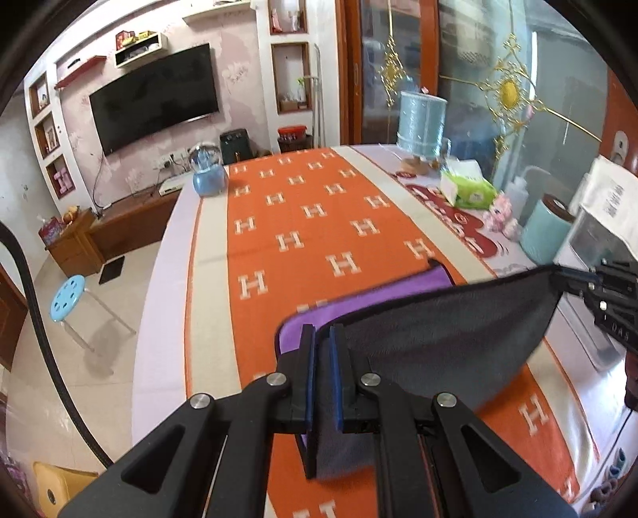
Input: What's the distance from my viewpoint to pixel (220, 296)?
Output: About 36.4 cm.
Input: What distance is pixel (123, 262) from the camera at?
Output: That's 160.8 cm.
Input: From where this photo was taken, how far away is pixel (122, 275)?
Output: Maybe 150.6 cm.
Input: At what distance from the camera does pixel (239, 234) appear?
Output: That's 47.5 cm.
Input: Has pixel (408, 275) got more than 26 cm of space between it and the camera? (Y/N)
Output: Y
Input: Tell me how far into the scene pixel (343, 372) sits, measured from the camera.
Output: Close to 8.1 cm.
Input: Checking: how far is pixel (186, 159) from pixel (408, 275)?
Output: Straight line: 208.3 cm.
